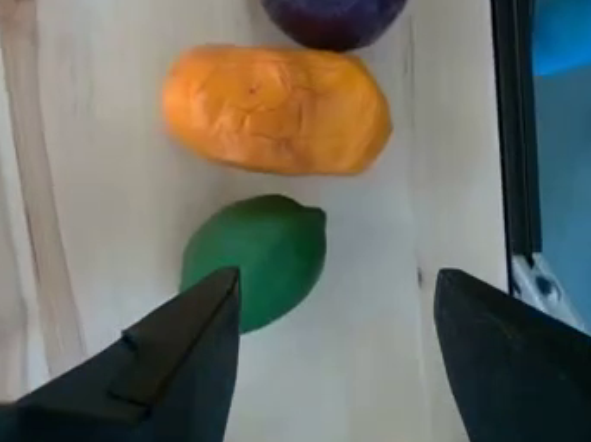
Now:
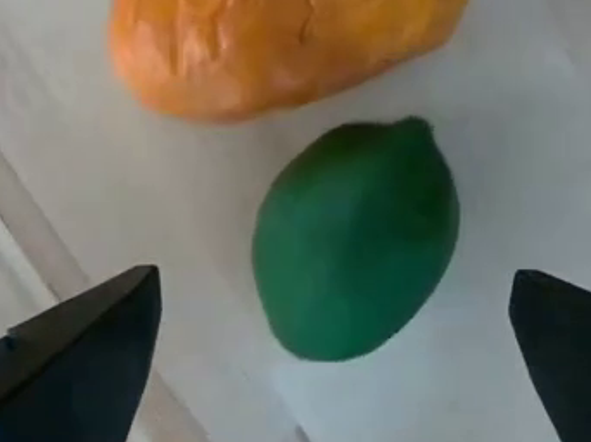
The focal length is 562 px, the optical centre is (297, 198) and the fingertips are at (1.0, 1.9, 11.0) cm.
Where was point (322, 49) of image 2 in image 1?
[294, 153]
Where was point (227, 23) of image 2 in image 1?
[252, 118]
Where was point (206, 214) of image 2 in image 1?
[160, 207]
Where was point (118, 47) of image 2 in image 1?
[178, 94]
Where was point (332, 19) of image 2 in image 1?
[307, 141]
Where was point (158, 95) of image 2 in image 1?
[186, 132]
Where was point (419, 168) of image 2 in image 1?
[312, 238]
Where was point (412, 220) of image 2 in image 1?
[298, 265]
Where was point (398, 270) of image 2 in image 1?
[280, 289]
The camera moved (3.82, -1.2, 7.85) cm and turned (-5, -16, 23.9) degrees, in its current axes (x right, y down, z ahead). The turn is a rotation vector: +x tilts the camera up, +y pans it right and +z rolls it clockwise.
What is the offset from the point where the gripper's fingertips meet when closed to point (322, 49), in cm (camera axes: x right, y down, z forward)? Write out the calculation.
Same point in image 1: (294, 153)
Lens distortion: small
Without the rotation = (294, 153) rotated by (5, 16, -23.9) degrees = (421, 74)
Disparity in x = 421 - 322 = 99 px
Pixels from centre = 421 - 297 = 124 px
Depth = (focal length × move right - pixels from centre × move ahead) / disparity = (562 × 3.82 - 124 × 7.85) / 99 = (2146.84 - 973.4) / 99 = 1173.44 / 99 = 11.9 cm
Right of the camera = (x - centre x) × depth / focal length = (322 - 297) × 11.9 / 562 = 0.5 cm
Down from the camera = (y - centre y) × depth / focal length = (49 - 198) × 11.9 / 562 = -3.2 cm
From the fingertips = (right, down, depth) - fingertips = (0.5, -3.2, 11.9) - (1.0, 1.9, 11.0) = (-0.5, -5.1, 0.9) cm
Would closing now pinch that exact spot? no
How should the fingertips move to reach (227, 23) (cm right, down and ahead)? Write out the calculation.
Same point in image 1: (252, 118)
Lens distortion: small
Without the rotation = (252, 118) rotated by (5, 16, -23.9) degrees = (366, 60)
Disparity in x = 366 - 227 = 139 px
Pixels from centre = 366 - 297 = 69 px
Depth = (focal length × move right - pixels from centre × move ahead) / disparity = (562 × 3.82 - 69 × 7.85) / 139 = (2146.84 - 541.65) / 139 = 1605.19 / 139 = 11.5 cm
Right of the camera = (x - centre x) × depth / focal length = (227 - 297) × 11.5 / 562 = -1.4 cm
Down from the camera = (y - centre y) × depth / focal length = (23 - 198) × 11.5 / 562 = -3.6 cm
From the fingertips = (right, down, depth) - fingertips = (-1.4, -3.6, 11.5) - (1.0, 1.9, 11.0) = (-2.4, -5.5, 0.5) cm
Would closing now pinch that exact spot? no
